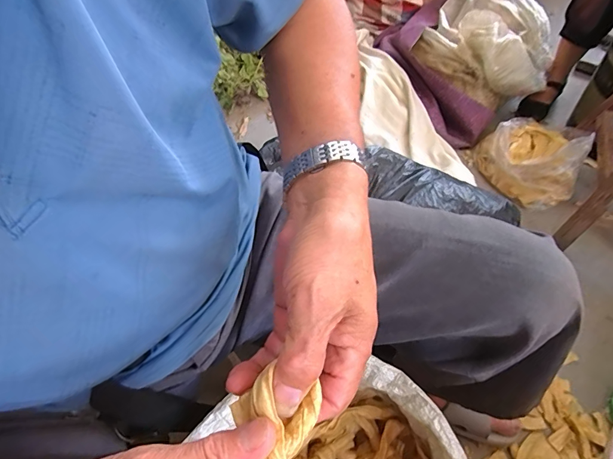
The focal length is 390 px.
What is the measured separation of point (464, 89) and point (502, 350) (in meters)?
0.977

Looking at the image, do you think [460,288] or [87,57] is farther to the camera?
[460,288]

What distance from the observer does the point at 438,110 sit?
1.134 metres

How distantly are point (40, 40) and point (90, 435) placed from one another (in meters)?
0.298

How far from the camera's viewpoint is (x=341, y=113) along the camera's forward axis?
0.902 feet

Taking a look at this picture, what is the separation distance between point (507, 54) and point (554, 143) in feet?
0.987

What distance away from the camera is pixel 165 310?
0.917 feet

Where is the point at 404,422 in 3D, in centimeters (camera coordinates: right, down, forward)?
(11.4, 22.6, 44.8)

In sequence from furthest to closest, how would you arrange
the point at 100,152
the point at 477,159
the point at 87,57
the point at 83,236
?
the point at 477,159 → the point at 83,236 → the point at 100,152 → the point at 87,57

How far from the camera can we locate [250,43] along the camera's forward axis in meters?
0.298

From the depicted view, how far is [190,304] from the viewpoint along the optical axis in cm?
29.8

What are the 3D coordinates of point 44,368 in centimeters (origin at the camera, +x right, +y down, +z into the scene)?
(-16.2, 8.7, 24.5)

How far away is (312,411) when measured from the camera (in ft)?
0.668

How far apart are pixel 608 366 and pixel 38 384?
91.3cm

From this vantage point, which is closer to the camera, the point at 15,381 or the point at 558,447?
the point at 15,381

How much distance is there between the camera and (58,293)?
0.733 ft

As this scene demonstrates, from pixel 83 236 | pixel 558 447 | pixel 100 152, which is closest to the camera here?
pixel 100 152

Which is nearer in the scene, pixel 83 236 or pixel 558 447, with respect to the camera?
pixel 83 236

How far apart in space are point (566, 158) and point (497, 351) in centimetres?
84.1

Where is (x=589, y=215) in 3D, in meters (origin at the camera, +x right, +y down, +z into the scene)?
(0.617, -0.031, 0.833)

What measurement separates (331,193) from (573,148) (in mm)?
1004

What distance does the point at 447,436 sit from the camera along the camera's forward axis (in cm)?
34.6

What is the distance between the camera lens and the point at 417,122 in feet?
3.545
